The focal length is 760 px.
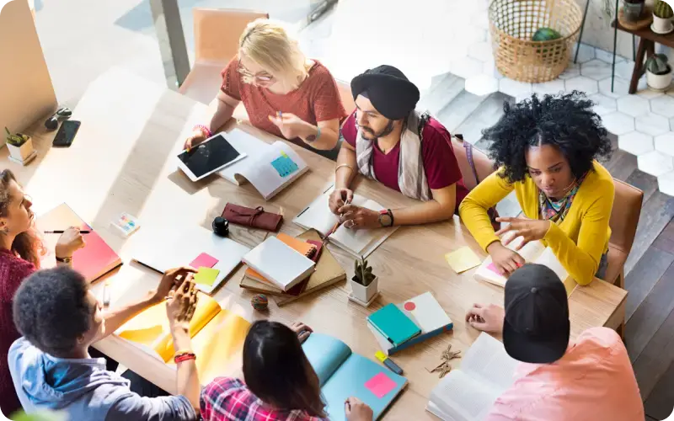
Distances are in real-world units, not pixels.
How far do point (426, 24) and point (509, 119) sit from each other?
3.00 meters

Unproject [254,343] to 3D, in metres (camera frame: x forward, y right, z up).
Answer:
(1.95, -0.21, -0.34)

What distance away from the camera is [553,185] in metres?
2.57

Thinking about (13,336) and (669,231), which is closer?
(13,336)

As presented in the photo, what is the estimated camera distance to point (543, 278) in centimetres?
202

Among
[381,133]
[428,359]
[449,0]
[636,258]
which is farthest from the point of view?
[449,0]

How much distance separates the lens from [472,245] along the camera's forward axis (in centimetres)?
276

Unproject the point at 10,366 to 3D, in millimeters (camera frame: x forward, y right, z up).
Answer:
(2305, -994, -476)

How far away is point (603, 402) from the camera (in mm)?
1992

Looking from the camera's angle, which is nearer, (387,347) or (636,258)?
(387,347)

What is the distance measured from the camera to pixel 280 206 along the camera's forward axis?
9.90 ft

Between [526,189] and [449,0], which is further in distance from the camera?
[449,0]

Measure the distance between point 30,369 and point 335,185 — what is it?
1.34 m

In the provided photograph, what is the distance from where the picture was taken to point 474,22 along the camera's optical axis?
5.43m

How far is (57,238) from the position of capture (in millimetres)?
2896

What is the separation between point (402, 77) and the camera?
9.15 feet

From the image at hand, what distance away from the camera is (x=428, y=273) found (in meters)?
2.67

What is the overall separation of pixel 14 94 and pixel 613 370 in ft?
9.10

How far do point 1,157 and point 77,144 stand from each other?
0.34 metres

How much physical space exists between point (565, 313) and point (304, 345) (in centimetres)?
85

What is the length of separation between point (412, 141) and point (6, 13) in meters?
1.84

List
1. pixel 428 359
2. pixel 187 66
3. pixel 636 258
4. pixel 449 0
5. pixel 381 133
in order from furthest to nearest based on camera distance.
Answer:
pixel 449 0, pixel 187 66, pixel 636 258, pixel 381 133, pixel 428 359

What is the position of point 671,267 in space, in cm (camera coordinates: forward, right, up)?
(363, 160, -27)
